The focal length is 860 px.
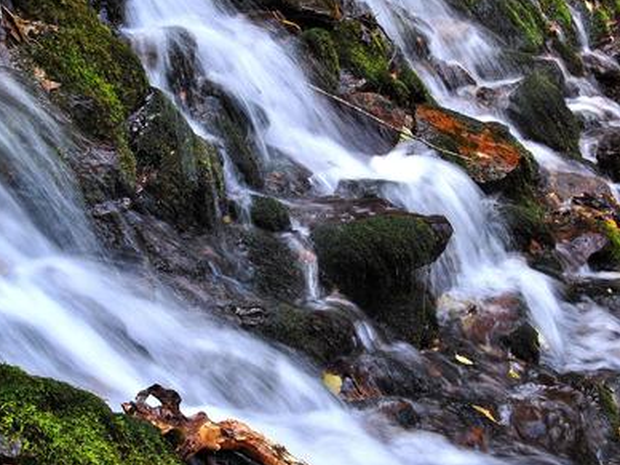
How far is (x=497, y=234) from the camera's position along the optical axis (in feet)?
21.9

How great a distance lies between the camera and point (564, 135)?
28.7ft

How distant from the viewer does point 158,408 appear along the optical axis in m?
3.39

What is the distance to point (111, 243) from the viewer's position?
4642 mm

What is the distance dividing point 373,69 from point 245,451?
4.96 meters

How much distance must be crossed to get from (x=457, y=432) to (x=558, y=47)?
697 cm

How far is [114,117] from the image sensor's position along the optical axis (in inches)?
199

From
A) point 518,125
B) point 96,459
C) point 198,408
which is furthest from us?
point 518,125

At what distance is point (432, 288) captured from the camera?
587 centimetres

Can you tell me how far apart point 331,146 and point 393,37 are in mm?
2428

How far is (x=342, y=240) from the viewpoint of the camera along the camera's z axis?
5394 millimetres

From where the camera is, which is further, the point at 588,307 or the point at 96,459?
the point at 588,307

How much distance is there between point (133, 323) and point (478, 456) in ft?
6.23

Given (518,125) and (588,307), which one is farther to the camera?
(518,125)

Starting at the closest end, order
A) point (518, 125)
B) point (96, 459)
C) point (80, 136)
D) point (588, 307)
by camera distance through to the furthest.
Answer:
1. point (96, 459)
2. point (80, 136)
3. point (588, 307)
4. point (518, 125)

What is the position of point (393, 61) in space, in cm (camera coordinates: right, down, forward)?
(79, -161, 806)

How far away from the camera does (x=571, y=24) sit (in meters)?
10.8

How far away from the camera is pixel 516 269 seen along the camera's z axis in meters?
6.48

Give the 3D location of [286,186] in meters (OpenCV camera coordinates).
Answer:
(-0.16, -0.33, 6.19)

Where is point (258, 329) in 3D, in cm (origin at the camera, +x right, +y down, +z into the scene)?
(-28, 52, 464)

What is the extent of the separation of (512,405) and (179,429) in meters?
2.42

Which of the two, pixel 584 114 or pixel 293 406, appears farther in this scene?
pixel 584 114

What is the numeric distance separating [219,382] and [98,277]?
2.73ft
